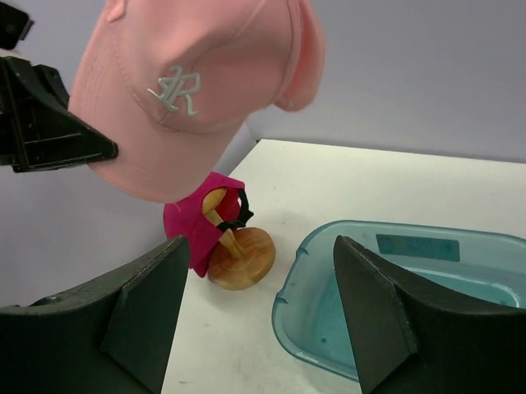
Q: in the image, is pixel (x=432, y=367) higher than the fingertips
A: No.
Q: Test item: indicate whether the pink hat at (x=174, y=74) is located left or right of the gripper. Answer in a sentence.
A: To bring the tool in line with the pink hat at (x=174, y=74), nudge it left.
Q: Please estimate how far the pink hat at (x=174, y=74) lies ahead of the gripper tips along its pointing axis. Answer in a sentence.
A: Along the gripper's pointing direction, the pink hat at (x=174, y=74) lies ahead of the fingertips by 15.1 cm.
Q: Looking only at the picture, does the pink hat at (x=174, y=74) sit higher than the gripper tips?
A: Yes.
